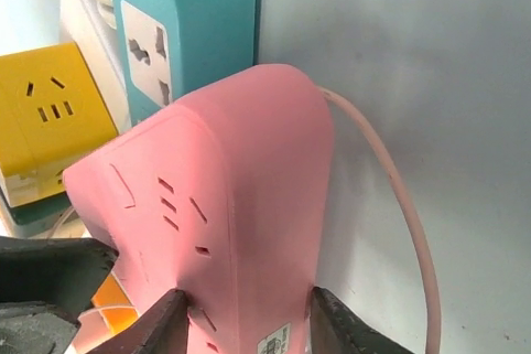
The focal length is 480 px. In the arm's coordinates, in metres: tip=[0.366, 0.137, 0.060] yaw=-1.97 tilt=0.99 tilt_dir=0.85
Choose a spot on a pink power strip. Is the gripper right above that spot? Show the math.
Pink power strip: pixel (204, 186)
Going straight down, the gripper lands at: (357, 248)
Gap right in the picture ≈ 0.010 m, after correcting for the viewing angle (in raw pixels, the point is left of the landing spot)
Gap up in the picture ≈ 0.050 m
Picture right, in the arm's axes = (cos(yaw), sin(yaw)) = (cos(-1.97), sin(-1.97)) = (-0.389, -0.921)
Picture up, in the arm's axes = (-sin(yaw), cos(yaw)) = (0.921, -0.389)
Move = gap right · picture right + gap up · picture up = 0.010 · (-0.389, -0.921) + 0.050 · (0.921, -0.389) = (0.042, -0.029) m
Goal = tip + move = (0.366, 0.137) + (0.042, -0.029) = (0.408, 0.108) m
Distance to move = √(0.042² + (-0.029)²) = 0.051 m
Lined up (within 0.02 m)? 0.051 ≥ 0.02, so no
